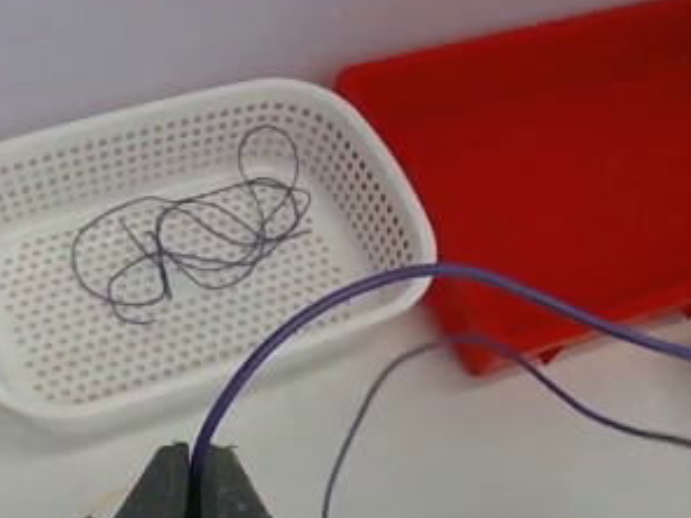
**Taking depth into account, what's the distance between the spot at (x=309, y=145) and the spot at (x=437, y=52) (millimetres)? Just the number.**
148

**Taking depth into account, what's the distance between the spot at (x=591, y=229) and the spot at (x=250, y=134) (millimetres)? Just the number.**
315

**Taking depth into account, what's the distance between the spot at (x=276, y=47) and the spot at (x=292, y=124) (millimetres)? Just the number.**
64

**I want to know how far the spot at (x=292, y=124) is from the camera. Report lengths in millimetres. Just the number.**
791

